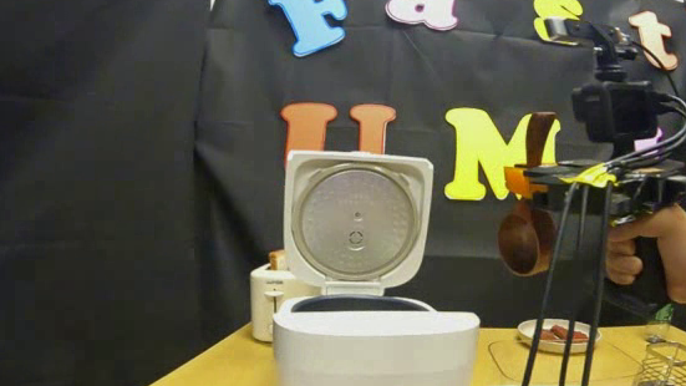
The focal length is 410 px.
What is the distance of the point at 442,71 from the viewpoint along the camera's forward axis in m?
1.060

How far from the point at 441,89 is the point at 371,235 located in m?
0.633

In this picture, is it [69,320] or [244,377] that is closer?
[244,377]

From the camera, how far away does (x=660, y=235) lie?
0.778ft

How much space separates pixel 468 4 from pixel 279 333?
116.9 centimetres

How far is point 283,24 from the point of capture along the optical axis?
1132 millimetres

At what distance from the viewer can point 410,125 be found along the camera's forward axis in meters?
1.048

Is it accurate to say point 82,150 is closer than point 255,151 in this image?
Yes

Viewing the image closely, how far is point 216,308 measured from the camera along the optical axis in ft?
3.424

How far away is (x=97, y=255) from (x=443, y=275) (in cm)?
86.5

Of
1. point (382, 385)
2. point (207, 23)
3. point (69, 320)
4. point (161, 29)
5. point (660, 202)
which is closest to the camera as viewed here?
point (660, 202)

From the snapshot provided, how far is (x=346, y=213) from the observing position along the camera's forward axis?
2.034 ft

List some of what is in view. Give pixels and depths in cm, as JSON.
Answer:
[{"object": "open rice cooker", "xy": [374, 367], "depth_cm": 34.9}, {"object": "chopstick holder", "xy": [671, 376], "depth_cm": 40.5}]

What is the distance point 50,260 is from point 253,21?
95.5 cm

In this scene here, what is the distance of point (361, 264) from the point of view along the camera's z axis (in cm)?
63.4

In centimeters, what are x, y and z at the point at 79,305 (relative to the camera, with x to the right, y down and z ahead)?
(-61.4, 27.0, 73.1)

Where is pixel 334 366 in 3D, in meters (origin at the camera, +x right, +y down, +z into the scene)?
(-0.011, 0.187, 0.346)

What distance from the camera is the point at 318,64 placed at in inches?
43.41
